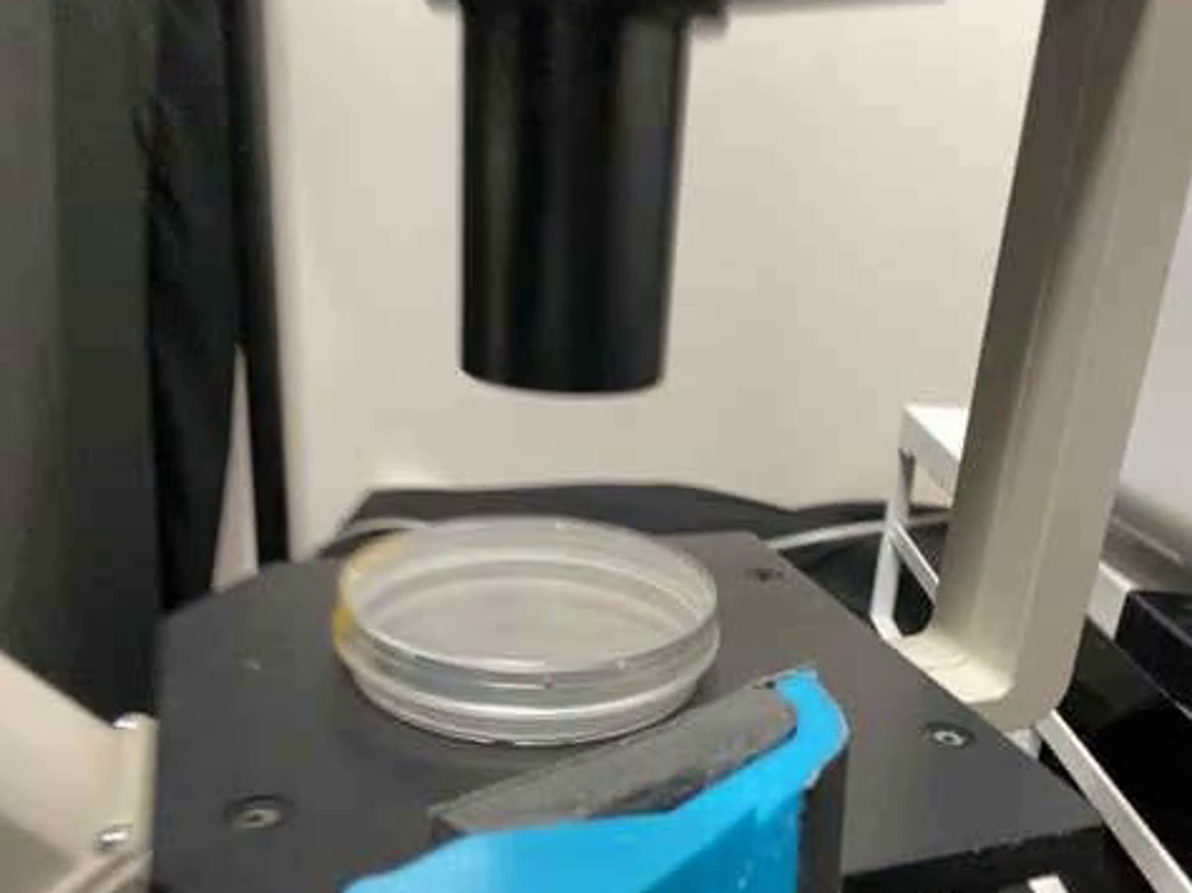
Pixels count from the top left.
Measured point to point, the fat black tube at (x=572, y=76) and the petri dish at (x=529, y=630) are 11.9 centimeters apart.
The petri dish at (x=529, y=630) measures 9.1 centimeters across.
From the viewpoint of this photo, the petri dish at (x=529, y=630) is 26.4 centimeters away.
